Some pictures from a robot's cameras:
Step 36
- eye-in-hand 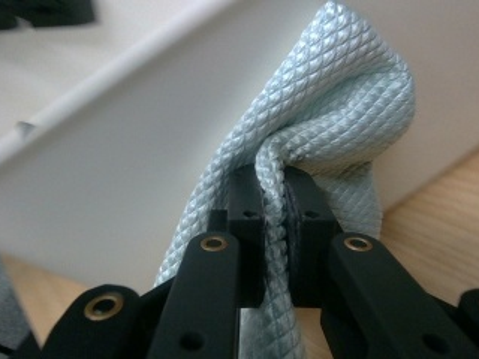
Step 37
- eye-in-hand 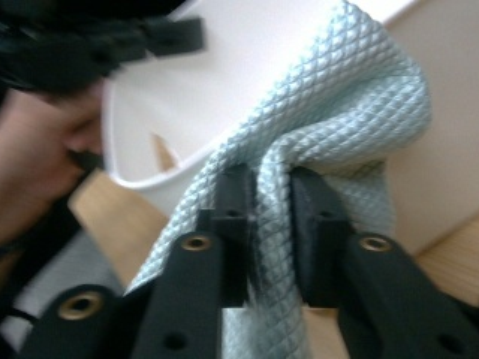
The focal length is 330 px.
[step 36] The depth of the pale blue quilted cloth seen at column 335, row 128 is 9.7 cm.
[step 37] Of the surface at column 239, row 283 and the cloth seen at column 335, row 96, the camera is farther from the cloth seen at column 335, row 96.
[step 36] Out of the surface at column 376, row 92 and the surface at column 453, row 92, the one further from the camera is the surface at column 453, row 92.
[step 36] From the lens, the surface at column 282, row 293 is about 7.9 cm away.
